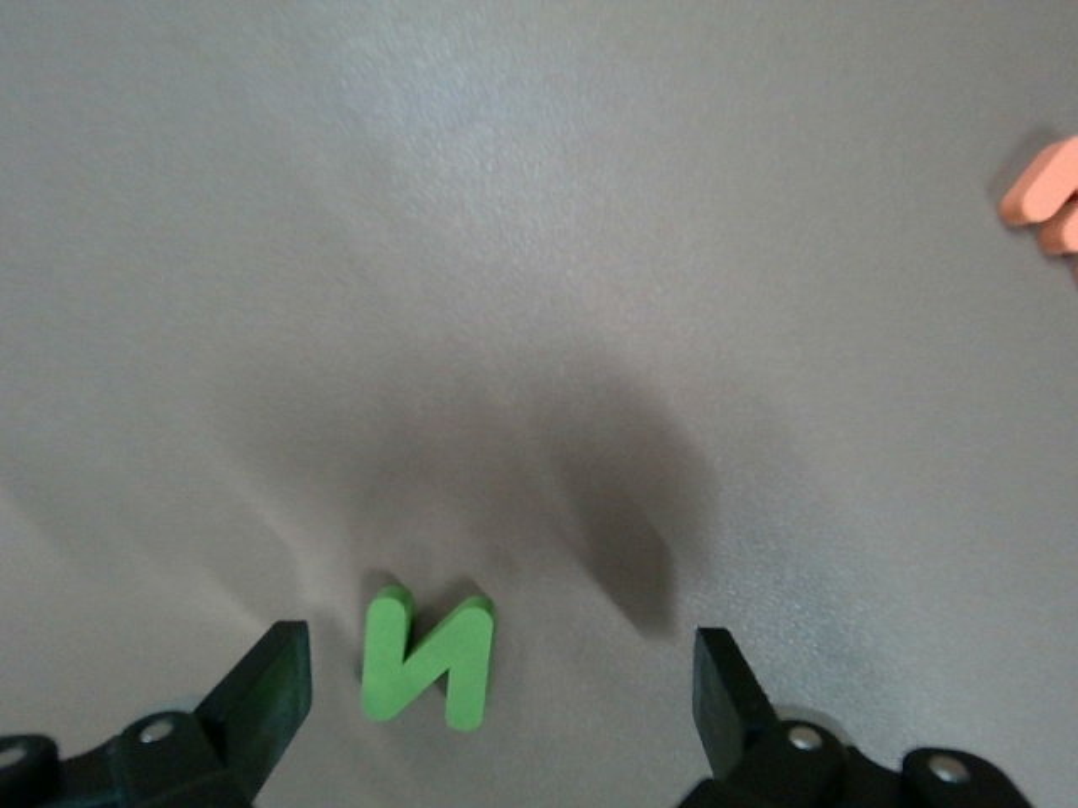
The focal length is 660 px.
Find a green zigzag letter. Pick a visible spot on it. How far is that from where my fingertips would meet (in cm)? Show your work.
Where the fingertips would meet: at (503, 657), depth ~ 16.4 cm
Green zigzag letter: at (455, 648), depth ~ 15.7 cm
Ahead = object depth - fingertip depth = 15.7 - 16.4 = -0.7 cm
Right of the fingertips ~ -1.1 cm
Down from the fingertips ~ -0.5 cm
Total distance = sqrt(ahead**2 + right**2 + down**2) = sqrt((-0.7)**2 + (-1.1)**2 + (-0.5)**2) = 1.4 cm
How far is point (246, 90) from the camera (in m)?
0.147
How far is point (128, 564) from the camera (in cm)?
16.3
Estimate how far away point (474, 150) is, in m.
0.149
